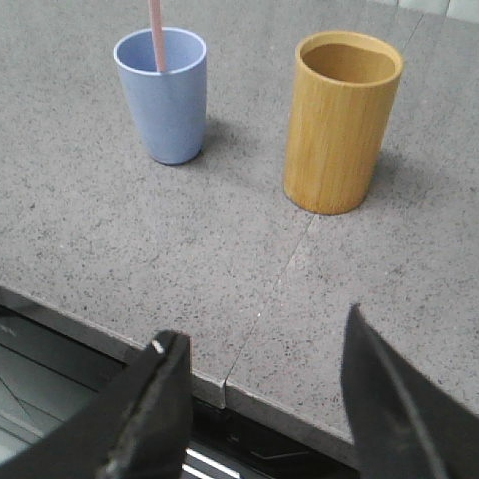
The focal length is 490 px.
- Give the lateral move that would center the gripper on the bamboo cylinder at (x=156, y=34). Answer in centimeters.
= left 8.1
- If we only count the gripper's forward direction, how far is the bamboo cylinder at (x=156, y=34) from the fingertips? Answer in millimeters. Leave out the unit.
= 311
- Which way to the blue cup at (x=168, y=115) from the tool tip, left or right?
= left
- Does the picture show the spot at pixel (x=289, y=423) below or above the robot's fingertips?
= below
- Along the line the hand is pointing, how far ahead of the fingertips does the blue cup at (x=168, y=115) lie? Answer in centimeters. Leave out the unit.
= 33.7
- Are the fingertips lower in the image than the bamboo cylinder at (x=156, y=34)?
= yes
